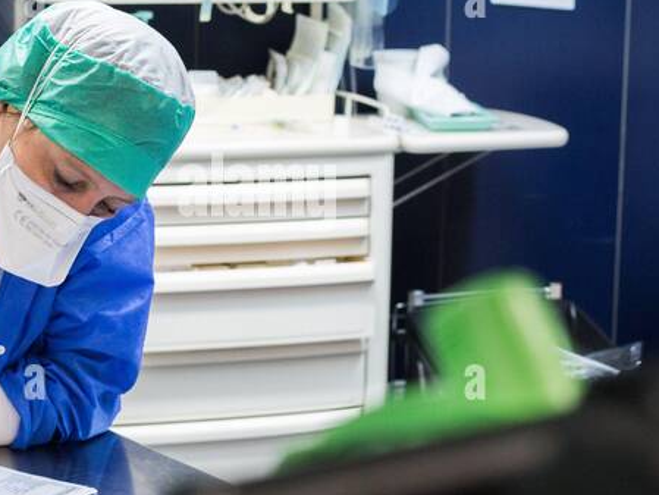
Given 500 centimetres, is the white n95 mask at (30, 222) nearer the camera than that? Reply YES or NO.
YES.
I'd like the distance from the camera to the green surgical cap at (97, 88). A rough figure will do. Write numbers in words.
Two hundred eighteen centimetres.
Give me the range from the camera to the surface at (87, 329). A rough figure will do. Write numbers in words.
Two hundred thirty-seven centimetres.
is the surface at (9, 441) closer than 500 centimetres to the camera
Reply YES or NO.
YES.
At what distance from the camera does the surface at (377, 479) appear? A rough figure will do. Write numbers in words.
One hundred four centimetres.
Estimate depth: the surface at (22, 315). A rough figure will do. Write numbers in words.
Two hundred thirty-five centimetres.
